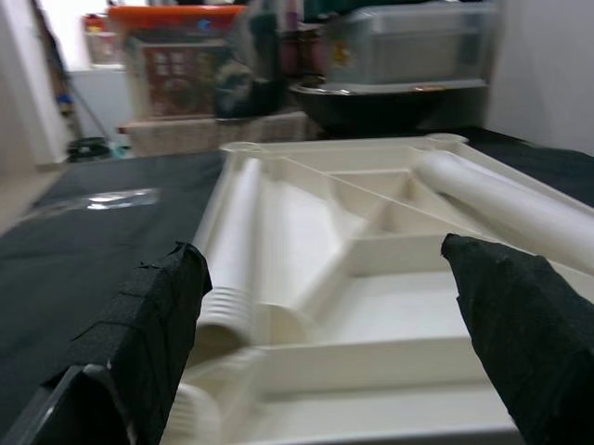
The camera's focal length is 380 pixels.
the spot at (145, 336) observed depth ... 6.7 cm
the spot at (330, 311) ↔ the spot at (122, 352) distance ... 18.3 cm
camera depth of the spot at (330, 311) ... 23.4 cm
